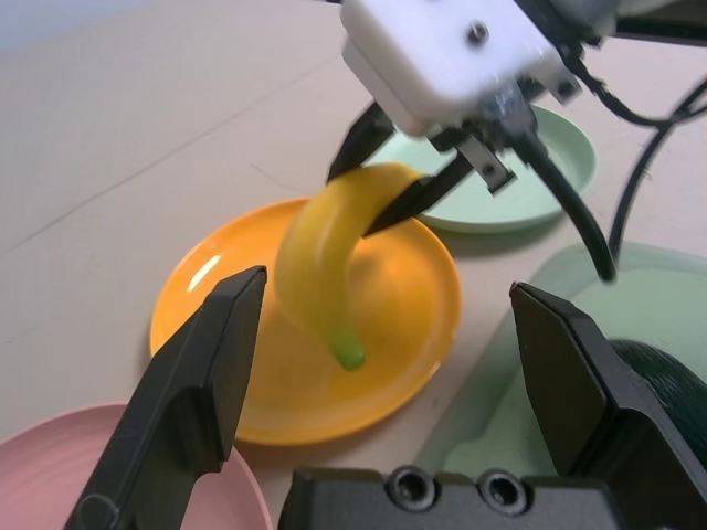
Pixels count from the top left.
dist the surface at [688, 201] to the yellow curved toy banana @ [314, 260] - 27.9 cm
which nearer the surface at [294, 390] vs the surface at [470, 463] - the surface at [470, 463]
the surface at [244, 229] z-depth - 34.9 cm
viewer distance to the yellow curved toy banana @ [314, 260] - 23.0 cm
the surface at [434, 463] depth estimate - 21.3 cm
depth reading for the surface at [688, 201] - 31.2 cm
